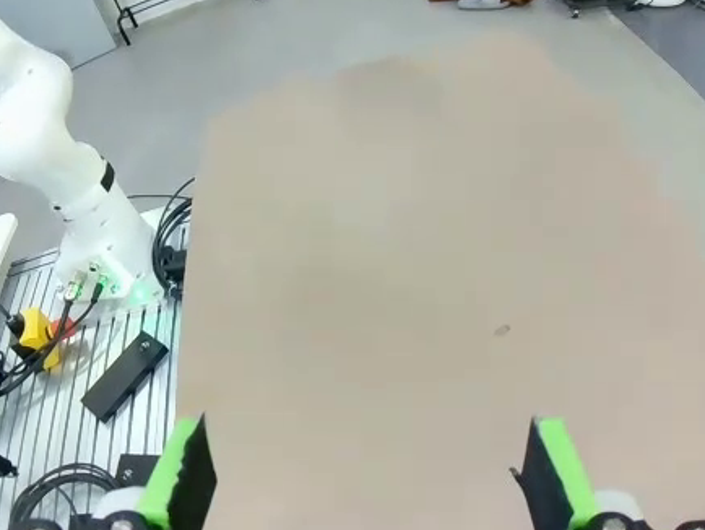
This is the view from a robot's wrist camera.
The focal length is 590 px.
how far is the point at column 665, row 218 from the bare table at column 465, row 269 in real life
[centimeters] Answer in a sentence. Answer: The actual distance between the bare table at column 465, row 269 and the point at column 665, row 218 is close to 24.5 cm.
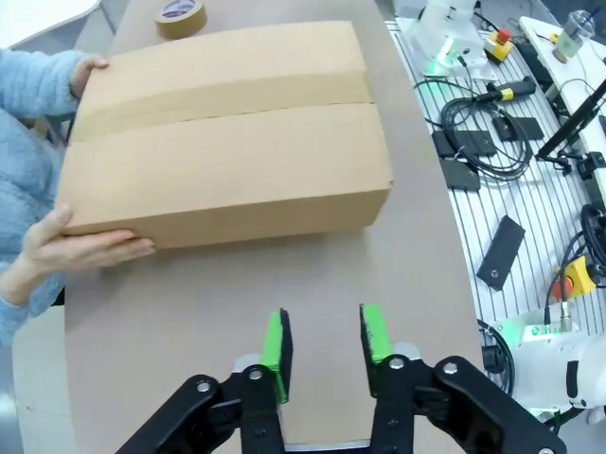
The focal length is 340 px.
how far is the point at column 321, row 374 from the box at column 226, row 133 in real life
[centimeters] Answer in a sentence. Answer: The actual distance between the box at column 226, row 133 and the point at column 321, row 374 is close to 30.5 cm.
